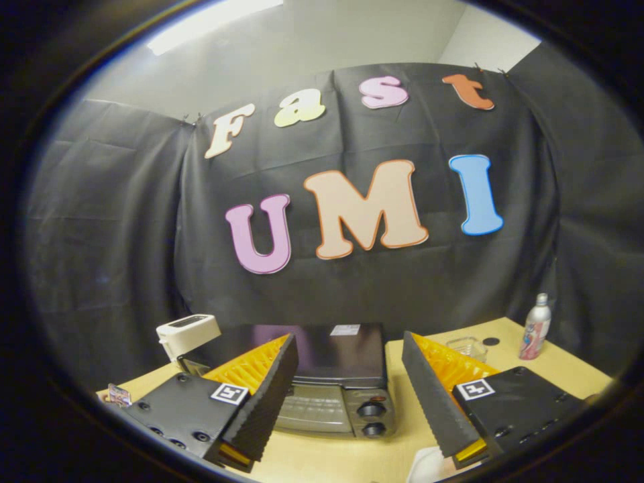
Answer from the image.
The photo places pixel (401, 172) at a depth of 0.629 m.
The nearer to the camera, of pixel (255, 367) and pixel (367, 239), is pixel (255, 367).
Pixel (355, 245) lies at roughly 0.669 m from the camera.
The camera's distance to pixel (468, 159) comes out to 0.568 m.
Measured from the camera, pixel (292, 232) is 0.728 m away.
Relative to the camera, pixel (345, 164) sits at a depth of 0.681 m.
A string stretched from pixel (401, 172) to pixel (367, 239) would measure 0.268 m.
